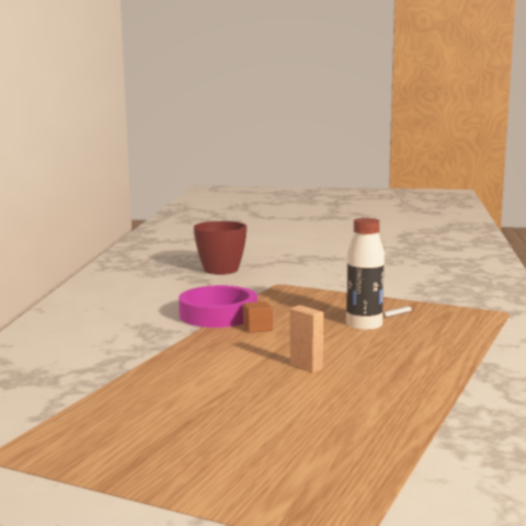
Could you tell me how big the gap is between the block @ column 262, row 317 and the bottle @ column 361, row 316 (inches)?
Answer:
roughly 3.5 inches
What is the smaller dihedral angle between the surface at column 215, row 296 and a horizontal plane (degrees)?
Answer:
roughly 90 deg
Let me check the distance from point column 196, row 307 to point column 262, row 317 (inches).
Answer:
roughly 3.1 inches
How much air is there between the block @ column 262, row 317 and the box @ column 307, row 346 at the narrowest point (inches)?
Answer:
roughly 3.9 inches
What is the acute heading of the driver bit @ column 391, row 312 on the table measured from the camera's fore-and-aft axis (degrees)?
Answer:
roughly 57 deg
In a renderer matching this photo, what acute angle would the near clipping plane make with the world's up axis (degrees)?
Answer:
roughly 15 deg
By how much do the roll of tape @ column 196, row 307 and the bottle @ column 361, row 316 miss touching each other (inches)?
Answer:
roughly 4.2 inches
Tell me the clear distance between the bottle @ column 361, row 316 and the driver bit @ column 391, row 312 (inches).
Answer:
roughly 0.4 inches
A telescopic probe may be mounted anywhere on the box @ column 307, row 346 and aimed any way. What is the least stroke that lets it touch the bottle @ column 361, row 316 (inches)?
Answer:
roughly 4.8 inches
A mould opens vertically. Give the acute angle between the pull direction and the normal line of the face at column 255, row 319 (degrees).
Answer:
roughly 90 deg
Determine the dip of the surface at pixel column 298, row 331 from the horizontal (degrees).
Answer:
roughly 90 deg
